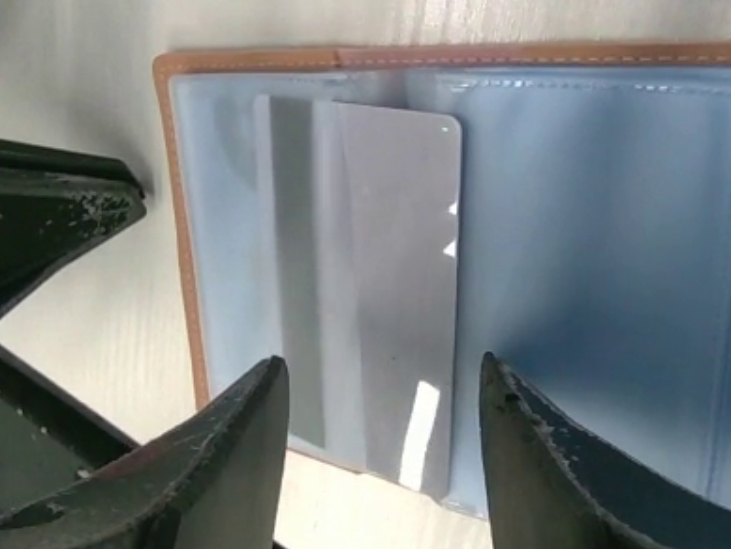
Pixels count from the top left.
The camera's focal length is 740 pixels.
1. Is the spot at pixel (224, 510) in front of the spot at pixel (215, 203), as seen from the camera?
Yes.
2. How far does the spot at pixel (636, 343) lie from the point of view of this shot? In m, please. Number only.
0.135
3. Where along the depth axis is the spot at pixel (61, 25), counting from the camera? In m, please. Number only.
0.214
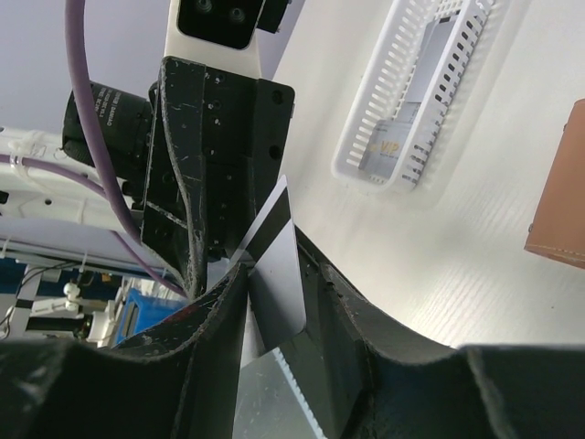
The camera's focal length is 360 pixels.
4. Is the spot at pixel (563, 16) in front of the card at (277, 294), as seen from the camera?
No.
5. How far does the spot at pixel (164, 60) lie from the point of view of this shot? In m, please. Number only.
0.178
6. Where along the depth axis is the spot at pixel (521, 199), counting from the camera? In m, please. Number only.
0.266
